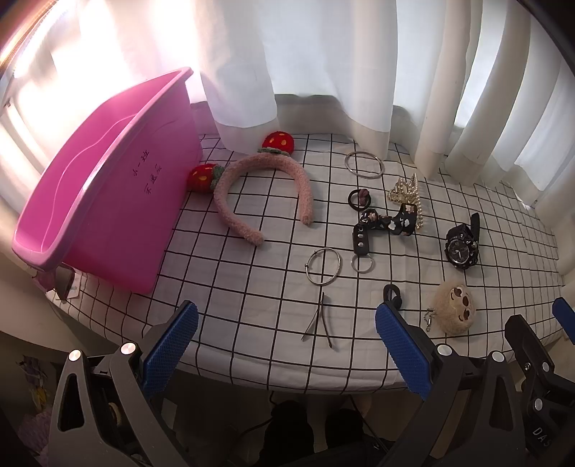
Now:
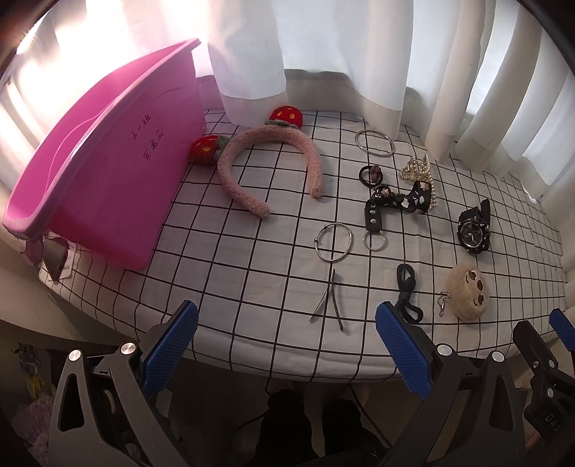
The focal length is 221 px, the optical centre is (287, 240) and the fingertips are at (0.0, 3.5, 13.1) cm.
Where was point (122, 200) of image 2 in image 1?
[127, 232]
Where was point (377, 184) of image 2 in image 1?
[365, 207]
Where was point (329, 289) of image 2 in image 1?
[318, 311]
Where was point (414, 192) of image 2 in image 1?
[401, 214]
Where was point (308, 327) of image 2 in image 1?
[300, 345]
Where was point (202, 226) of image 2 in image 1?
[202, 253]
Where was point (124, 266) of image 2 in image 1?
[131, 289]
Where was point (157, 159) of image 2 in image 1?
[157, 190]
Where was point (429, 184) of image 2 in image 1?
[415, 206]
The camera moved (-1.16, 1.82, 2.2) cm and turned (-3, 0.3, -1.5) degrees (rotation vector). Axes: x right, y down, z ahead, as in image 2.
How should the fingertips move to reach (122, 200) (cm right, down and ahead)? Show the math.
In image 1: (127, 232)
Lens distortion: too large to triangulate
Estimated depth: about 18.4 cm
Right of the camera: about -17.6 cm
Down from the camera: about -4.2 cm
Offset = (right, down, depth) - fingertips = (-17.6, -4.2, 18.4) - (0.0, 3.5, 13.1) = (-17.6, -7.7, 5.3) cm
If I closed now, would that point be between the fingertips? no
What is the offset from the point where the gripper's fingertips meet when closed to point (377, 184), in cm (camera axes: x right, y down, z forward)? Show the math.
In image 1: (365, 207)
Lens distortion: too large to triangulate
Estimated depth: about 29.0 cm
Right of the camera: about 12.8 cm
Down from the camera: about -8.0 cm
Offset = (right, down, depth) - fingertips = (12.8, -8.0, 29.0) - (0.0, 3.5, 13.1) = (12.8, -11.5, 15.9) cm
If I closed now, would that point be between the fingertips? no
